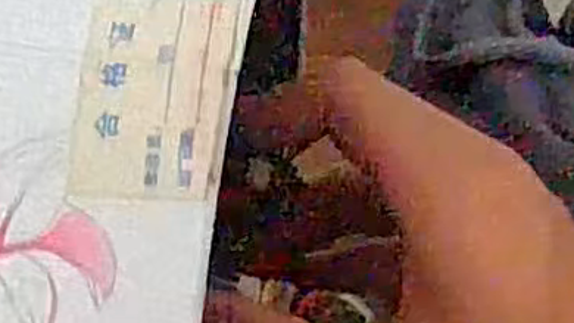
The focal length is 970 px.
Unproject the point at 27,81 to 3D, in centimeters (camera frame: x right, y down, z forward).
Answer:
(-5.1, -1.6, 19.6)

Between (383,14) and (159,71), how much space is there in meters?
0.197

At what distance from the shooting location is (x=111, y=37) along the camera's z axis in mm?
200

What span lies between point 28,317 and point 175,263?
0.030 m

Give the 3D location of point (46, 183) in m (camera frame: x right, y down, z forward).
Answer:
(-0.046, 0.004, 0.191)

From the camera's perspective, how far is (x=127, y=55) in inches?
7.80

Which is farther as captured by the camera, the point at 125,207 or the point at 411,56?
the point at 411,56

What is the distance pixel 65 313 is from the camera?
0.623ft

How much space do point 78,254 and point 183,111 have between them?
34mm

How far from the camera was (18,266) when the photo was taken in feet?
0.626

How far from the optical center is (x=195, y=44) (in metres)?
0.198

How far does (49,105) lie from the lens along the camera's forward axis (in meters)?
0.194

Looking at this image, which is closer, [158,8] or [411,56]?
[158,8]

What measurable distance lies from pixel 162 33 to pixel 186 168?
3.0 centimetres

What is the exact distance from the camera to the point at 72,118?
0.193 m

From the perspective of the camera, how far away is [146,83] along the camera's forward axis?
19.5cm

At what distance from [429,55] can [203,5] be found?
174mm

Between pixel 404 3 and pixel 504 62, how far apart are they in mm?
51

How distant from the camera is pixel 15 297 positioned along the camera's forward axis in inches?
7.50

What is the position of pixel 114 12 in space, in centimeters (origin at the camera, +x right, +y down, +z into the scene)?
(-3.6, -3.1, 20.4)
